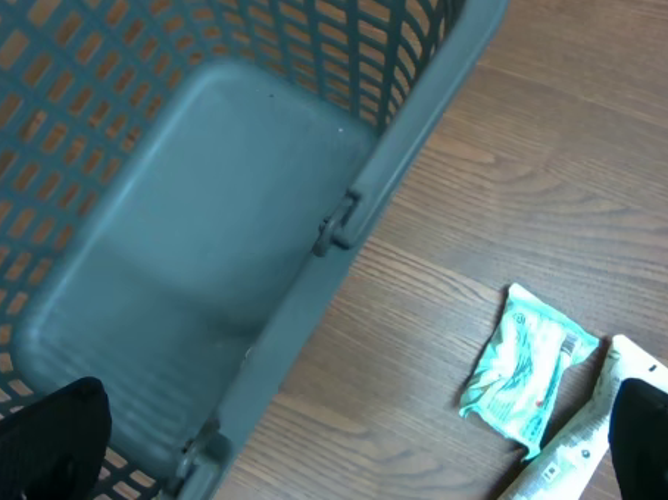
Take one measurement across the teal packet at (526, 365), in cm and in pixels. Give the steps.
True span ≈ 11.5 cm
Edges: (493, 427), (556, 310)
Span in pixels = √((556 − 493)² + (427 − 310)²) = 133 px
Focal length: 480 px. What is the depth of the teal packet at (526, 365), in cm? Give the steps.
Distance from the camera = focal length × true span ÷ span in pixels = 480 × 11.5 ÷ 133 = 41.5 cm
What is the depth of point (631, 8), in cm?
48.8
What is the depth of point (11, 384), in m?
0.410
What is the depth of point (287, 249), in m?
0.450
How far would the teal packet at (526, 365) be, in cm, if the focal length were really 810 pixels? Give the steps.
Distance from the camera = focal length × true span ÷ span in pixels = 810 × 11.5 ÷ 133 = 70.0 cm
